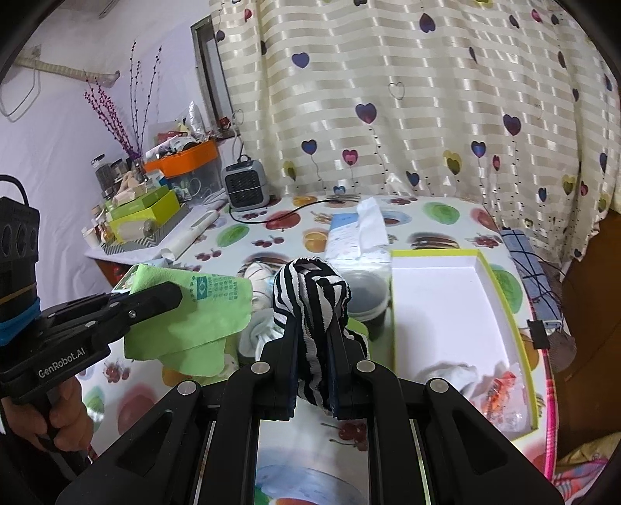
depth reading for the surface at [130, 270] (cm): 37.4
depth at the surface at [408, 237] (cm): 41.8
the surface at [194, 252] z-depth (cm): 50.8
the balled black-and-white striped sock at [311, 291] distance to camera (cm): 11.4
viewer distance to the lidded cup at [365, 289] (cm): 25.4
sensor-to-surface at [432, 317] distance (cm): 26.9
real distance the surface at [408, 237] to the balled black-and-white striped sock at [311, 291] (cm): 36.0
